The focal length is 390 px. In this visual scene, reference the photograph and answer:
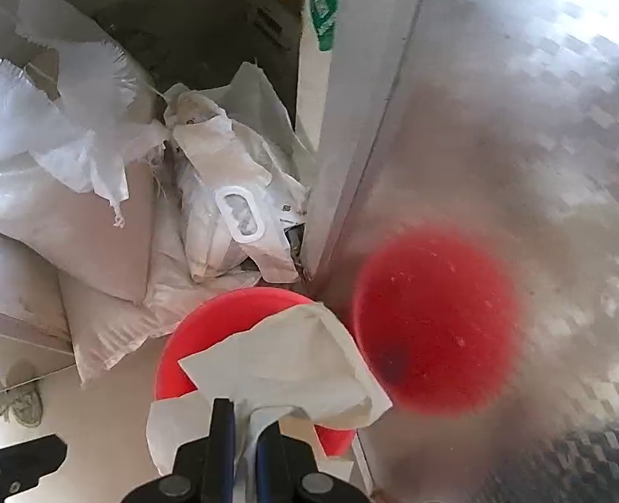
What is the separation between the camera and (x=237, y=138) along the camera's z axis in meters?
0.34

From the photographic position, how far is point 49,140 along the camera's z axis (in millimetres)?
224

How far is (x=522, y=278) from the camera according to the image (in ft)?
0.43

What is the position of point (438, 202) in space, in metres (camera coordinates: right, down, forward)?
(0.061, -0.024, 0.172)

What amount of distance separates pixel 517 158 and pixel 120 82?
25.4 centimetres

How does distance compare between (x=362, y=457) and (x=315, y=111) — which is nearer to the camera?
(x=315, y=111)

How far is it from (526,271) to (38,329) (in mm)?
478

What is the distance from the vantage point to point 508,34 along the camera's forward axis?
3.55 inches

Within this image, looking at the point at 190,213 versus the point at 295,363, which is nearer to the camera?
the point at 295,363

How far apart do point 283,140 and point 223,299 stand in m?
0.18

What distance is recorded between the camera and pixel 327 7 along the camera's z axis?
19.0 cm

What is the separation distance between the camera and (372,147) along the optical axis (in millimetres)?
210

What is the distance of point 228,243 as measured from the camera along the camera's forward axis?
1.476ft

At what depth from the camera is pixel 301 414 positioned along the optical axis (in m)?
0.12

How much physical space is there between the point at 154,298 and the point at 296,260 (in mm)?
197

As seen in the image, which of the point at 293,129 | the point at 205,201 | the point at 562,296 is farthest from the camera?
the point at 205,201

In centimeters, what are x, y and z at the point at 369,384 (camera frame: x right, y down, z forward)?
(2.3, 4.8, 13.4)

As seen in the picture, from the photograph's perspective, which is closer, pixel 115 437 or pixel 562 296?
pixel 562 296

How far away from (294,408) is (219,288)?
1.336 ft

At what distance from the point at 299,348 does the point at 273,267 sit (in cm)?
35.1

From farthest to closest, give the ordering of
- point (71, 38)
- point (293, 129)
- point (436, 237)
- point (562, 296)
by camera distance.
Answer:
1. point (293, 129)
2. point (71, 38)
3. point (436, 237)
4. point (562, 296)

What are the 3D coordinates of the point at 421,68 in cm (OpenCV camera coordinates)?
(4.8, -7.5, 13.9)

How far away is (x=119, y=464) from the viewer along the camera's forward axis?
1.684 feet
